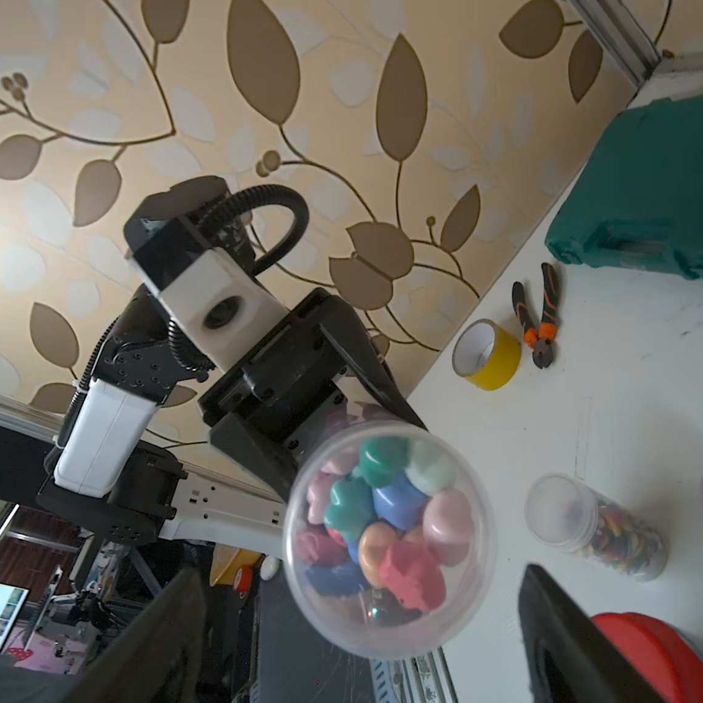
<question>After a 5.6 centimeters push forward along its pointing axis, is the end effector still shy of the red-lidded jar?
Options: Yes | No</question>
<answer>Yes</answer>
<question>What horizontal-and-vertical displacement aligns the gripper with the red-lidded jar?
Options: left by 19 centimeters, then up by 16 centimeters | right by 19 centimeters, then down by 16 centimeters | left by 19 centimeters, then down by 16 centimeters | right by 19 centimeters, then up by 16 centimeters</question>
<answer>right by 19 centimeters, then down by 16 centimeters</answer>
